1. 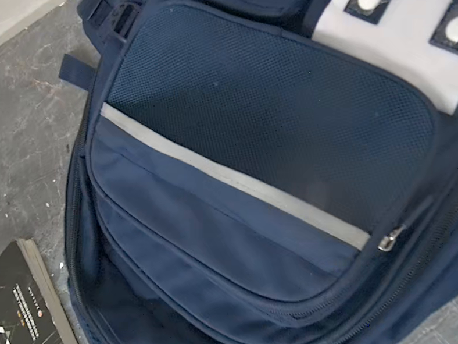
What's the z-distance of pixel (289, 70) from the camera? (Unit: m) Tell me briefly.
The camera is 0.255 m from pixel (289, 70).
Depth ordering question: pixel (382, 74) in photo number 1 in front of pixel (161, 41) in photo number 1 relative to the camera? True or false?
True
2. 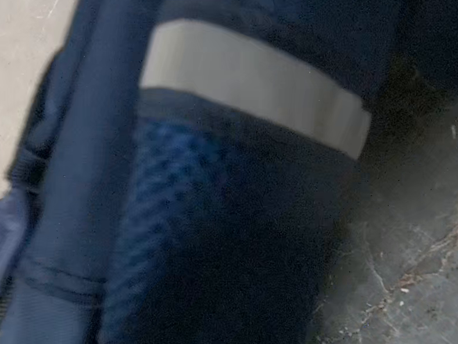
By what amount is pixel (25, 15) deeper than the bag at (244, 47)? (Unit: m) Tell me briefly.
0.387 m more distance.
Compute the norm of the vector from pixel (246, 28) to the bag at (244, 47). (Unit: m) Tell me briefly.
Approximately 0.003 m.
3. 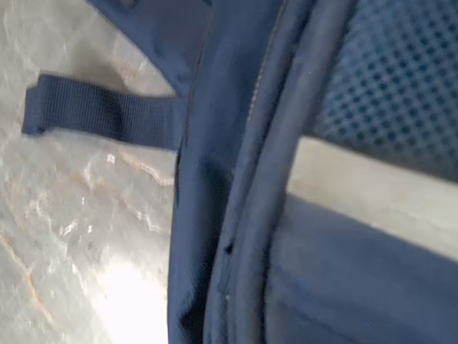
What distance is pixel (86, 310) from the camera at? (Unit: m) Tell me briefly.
Looks like 0.203 m.
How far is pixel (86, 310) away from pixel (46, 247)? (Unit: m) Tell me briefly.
I'd say 0.040 m.
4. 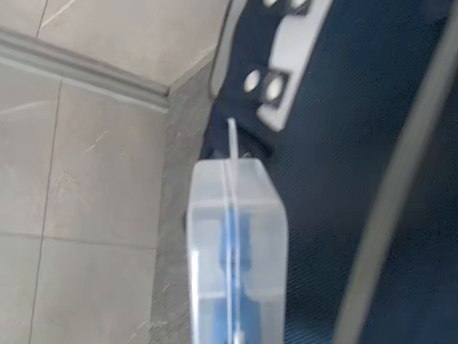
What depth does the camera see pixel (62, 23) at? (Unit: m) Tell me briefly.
Pixel (62, 23) sits about 0.646 m away.
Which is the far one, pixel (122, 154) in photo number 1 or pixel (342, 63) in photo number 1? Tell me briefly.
Pixel (122, 154) in photo number 1 is the farther one.
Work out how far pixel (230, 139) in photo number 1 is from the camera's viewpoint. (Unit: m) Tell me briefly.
Its depth is about 0.256 m.
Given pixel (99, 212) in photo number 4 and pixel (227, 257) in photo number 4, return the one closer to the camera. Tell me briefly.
Pixel (227, 257) in photo number 4, it seems.
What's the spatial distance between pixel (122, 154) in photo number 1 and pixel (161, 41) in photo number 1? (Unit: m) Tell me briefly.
I get 0.084 m.
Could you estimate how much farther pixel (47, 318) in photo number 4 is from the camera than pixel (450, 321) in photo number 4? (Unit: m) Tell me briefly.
Something like 0.493 m.
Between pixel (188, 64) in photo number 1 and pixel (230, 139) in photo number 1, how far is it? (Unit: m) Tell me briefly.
Straight line: 0.065 m.
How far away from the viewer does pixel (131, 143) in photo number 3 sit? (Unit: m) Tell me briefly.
I'd say 0.205 m.
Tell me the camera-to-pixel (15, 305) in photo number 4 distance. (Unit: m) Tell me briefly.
Depth: 0.622 m.
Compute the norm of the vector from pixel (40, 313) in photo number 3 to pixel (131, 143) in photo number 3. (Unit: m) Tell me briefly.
Close to 0.101 m.
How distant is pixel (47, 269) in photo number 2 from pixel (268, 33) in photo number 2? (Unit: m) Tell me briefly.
Approximately 0.093 m.
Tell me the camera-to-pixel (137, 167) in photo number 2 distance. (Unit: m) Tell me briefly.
About 0.096 m.
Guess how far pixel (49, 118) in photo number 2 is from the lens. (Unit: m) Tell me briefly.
Looks like 0.139 m.
